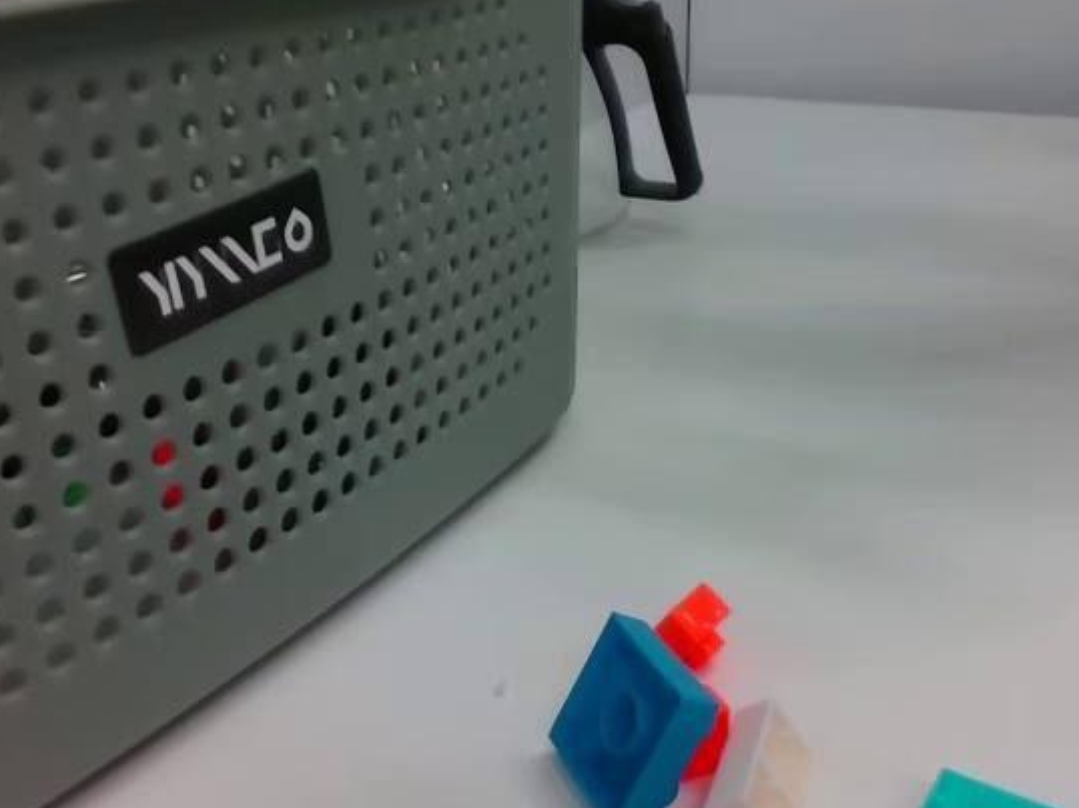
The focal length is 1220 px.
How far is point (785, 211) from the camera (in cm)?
62.8
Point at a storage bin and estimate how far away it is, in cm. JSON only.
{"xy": [219, 315], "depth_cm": 25.1}
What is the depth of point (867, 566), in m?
0.32
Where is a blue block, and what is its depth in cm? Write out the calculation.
Location: (632, 720)
Opposite edges: (589, 804), (670, 654)
Size in pixels = sqrt((670 - 589)**2 + (804 - 654)**2) = 170 px
Physical size ~ 3.4 cm
Distance from the camera = focal length * physical size / size in pixels = 1220 * 3.4 / 170 = 24.4 cm
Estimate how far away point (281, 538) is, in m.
0.28
